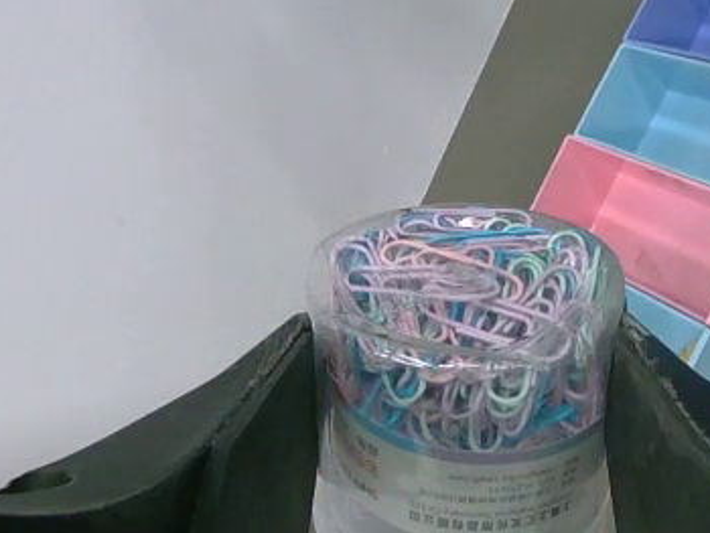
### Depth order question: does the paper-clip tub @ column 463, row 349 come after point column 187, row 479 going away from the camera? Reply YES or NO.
YES

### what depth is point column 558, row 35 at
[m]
Close to 0.680 metres.

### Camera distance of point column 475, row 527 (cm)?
I'd say 12.7 centimetres.

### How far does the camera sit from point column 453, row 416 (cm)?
12.1 centimetres, roughly.

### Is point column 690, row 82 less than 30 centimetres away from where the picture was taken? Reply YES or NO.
NO

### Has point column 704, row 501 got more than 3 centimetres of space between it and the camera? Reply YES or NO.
YES

